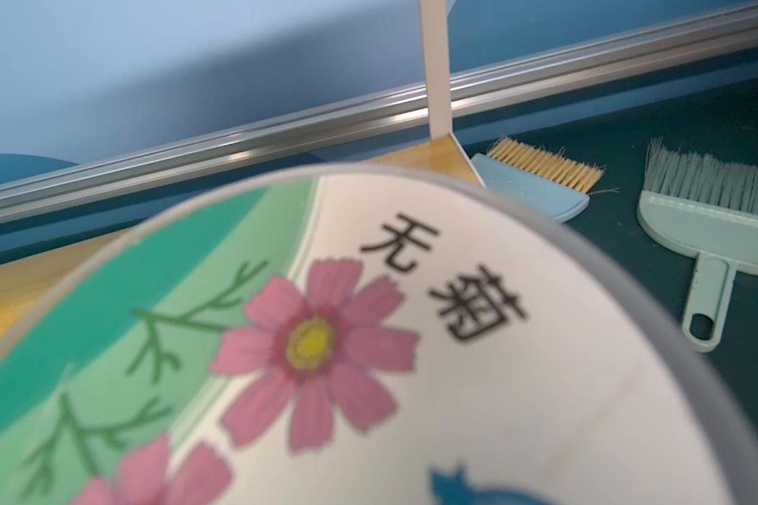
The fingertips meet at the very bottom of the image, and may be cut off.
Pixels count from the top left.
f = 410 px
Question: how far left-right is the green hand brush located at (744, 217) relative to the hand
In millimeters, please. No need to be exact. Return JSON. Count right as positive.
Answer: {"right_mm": 315}

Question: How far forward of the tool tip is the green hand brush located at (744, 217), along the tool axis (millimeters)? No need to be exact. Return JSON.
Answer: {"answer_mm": 239}

